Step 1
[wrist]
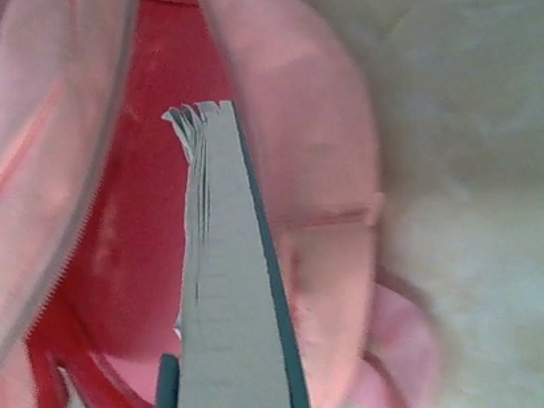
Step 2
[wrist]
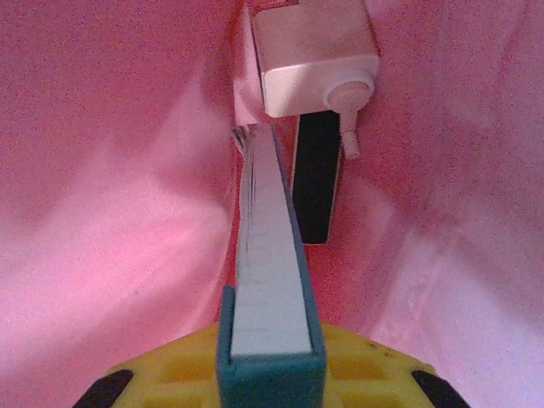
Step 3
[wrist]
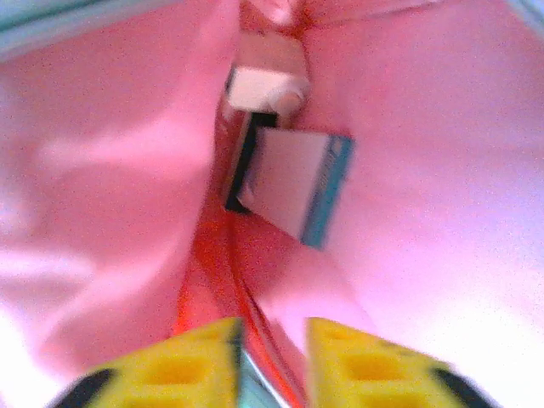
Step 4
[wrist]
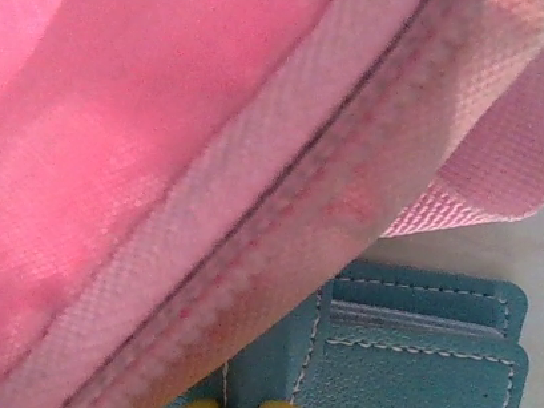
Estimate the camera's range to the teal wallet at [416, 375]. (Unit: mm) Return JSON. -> {"value_mm": 98}
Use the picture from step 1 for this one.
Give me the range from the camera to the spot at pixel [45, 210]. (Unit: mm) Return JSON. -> {"value_mm": 171}
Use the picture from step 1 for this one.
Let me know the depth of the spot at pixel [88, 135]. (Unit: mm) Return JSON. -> {"value_mm": 174}
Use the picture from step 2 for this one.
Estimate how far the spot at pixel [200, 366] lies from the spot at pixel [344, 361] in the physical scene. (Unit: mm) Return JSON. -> {"value_mm": 31}
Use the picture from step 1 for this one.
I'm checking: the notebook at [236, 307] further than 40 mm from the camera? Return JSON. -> {"value": true}
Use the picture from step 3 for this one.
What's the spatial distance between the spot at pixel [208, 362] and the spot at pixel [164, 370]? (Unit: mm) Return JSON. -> {"value_mm": 11}
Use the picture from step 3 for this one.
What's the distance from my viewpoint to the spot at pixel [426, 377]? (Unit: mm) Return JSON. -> {"value_mm": 60}
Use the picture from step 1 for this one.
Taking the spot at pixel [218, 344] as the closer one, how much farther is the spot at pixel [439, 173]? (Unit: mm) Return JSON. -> {"value_mm": 172}
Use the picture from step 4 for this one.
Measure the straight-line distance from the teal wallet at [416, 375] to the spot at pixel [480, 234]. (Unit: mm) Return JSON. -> {"value_mm": 31}
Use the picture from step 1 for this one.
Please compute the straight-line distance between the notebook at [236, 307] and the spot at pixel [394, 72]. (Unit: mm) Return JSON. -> {"value_mm": 213}
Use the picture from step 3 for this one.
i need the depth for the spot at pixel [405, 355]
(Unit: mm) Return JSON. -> {"value_mm": 68}
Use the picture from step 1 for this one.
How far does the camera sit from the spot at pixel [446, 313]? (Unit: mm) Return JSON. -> {"value_mm": 228}
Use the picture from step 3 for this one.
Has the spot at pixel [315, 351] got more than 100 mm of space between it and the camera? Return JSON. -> {"value": false}
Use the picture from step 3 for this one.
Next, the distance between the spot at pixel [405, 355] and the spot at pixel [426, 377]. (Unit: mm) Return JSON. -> {"value_mm": 8}
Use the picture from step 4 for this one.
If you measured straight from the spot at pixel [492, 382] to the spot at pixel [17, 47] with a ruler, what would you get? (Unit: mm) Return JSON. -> {"value_mm": 108}
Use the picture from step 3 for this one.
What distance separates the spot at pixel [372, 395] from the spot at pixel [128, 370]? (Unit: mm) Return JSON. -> {"value_mm": 46}
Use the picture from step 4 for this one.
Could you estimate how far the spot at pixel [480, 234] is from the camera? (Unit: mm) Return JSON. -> {"value_mm": 107}
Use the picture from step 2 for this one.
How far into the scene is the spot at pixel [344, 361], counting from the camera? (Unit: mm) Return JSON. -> {"value_mm": 71}
